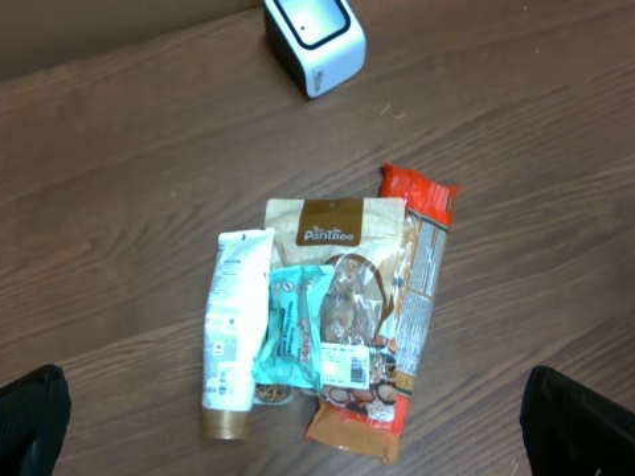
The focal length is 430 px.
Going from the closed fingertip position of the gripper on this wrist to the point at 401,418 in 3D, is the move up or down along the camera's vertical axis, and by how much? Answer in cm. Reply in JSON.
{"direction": "down", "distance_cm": 14.5}

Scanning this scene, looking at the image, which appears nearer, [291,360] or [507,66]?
[291,360]

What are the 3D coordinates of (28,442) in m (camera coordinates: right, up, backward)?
(-0.056, -0.039, -0.078)

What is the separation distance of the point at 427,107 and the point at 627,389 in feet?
1.286

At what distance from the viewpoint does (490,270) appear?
50.8 centimetres

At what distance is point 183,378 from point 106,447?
0.102m

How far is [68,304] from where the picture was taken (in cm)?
46.5

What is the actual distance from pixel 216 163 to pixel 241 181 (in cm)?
4.1

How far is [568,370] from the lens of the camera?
1.582 ft

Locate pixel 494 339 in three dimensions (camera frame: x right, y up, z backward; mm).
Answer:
(194, -112, -486)

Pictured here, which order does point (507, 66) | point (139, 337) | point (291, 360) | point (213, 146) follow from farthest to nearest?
point (507, 66) > point (213, 146) > point (139, 337) > point (291, 360)

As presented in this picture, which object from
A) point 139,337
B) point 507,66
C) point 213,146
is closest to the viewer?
point 139,337

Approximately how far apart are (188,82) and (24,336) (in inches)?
14.40

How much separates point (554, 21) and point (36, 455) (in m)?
0.747

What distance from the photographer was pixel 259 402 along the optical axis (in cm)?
44.3

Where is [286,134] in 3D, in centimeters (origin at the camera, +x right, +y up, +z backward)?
(-4.0, 13.1, -54.3)

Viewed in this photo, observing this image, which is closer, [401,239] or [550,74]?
[401,239]

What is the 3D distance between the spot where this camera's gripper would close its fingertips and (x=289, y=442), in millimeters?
390

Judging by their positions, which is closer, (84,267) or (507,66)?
(84,267)

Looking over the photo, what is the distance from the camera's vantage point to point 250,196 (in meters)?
0.516

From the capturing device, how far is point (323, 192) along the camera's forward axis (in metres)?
0.523

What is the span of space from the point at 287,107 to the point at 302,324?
0.284 metres

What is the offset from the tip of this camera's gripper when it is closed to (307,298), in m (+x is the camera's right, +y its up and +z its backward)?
(-0.003, -0.028, -0.345)

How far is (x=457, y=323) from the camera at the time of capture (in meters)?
0.488

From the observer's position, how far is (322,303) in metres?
0.446

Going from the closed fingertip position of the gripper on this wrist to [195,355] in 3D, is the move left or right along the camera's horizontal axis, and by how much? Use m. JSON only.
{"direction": "left", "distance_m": 0.126}

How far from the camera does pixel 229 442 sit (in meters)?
0.438
